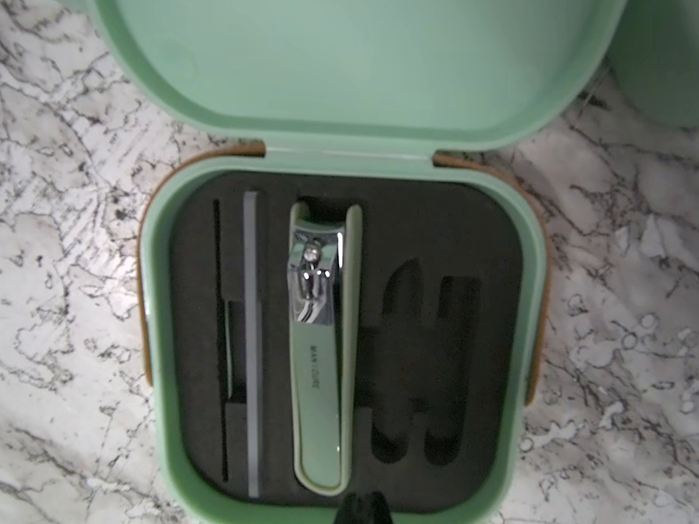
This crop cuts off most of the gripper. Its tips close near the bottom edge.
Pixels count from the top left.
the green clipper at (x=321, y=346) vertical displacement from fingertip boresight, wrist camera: Up: 1.0 inches.
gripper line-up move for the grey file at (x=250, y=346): Left: 1.4 inches, up: 0.9 inches.
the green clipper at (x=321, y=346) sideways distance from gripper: Left: 0.5 inches.
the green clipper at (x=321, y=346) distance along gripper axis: 1.4 inches.
